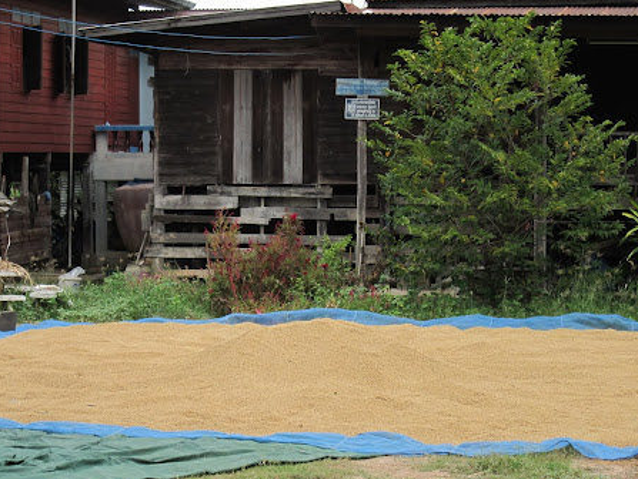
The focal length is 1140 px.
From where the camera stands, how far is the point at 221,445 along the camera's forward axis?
7851 millimetres

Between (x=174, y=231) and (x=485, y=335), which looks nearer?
(x=485, y=335)

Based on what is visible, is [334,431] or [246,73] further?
[246,73]

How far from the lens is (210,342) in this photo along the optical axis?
38.4ft

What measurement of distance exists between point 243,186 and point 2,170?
6993 millimetres

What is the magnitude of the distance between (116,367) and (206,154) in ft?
23.9

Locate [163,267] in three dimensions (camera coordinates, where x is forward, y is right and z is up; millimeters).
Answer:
(17428, -2386, -426)

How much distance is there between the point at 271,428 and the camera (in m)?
8.48

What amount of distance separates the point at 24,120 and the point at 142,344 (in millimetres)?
11123

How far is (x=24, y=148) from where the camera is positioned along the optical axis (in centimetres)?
2166

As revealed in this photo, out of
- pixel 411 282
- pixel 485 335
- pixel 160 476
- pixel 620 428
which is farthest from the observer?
pixel 411 282

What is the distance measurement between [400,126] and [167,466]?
7785 mm

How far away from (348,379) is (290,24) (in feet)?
29.7

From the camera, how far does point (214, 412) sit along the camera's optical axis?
29.3ft

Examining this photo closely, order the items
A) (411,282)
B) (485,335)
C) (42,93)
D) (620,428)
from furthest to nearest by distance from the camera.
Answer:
(42,93) → (411,282) → (485,335) → (620,428)

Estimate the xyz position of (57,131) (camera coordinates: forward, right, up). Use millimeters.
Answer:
(23025, -5290, 2184)

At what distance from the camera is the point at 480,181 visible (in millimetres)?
13459

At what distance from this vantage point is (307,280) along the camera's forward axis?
14.3m

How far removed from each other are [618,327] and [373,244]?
215 inches

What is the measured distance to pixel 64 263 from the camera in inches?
963

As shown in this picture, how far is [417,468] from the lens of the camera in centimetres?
740

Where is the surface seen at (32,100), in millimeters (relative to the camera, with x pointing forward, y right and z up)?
(21952, -5540, 2688)

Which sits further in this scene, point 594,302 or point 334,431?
point 594,302
